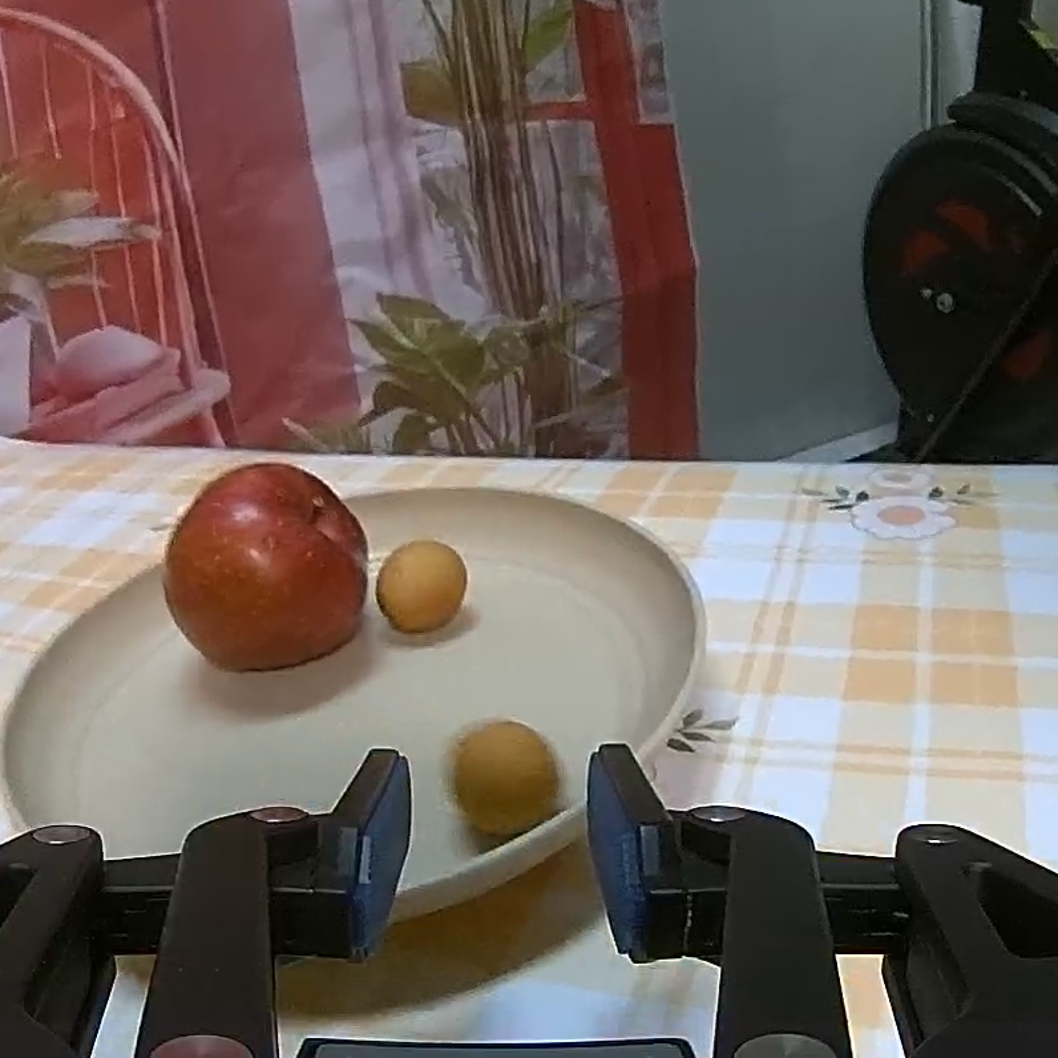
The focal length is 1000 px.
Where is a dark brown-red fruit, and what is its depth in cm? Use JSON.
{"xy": [263, 564], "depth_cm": 27.3}
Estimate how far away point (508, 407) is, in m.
0.942
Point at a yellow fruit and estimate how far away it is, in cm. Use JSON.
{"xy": [508, 786], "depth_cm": 20.4}
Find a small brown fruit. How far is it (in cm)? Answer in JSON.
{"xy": [425, 576], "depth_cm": 30.0}
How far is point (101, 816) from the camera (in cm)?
24.8
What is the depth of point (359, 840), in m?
0.101
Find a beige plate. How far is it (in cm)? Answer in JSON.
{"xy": [574, 637], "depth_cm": 29.0}
